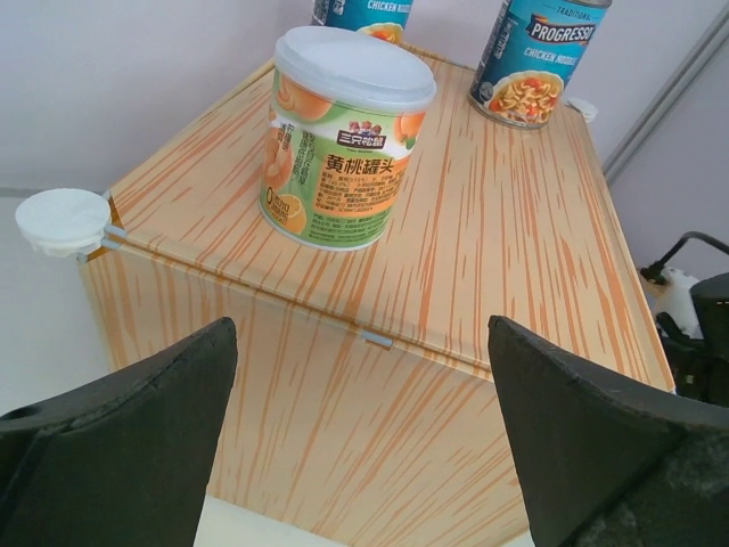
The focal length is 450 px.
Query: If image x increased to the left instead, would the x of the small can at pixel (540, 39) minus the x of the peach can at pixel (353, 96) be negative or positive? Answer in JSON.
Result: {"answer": "negative"}
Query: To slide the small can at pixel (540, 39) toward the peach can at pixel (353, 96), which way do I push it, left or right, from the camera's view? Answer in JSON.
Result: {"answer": "left"}
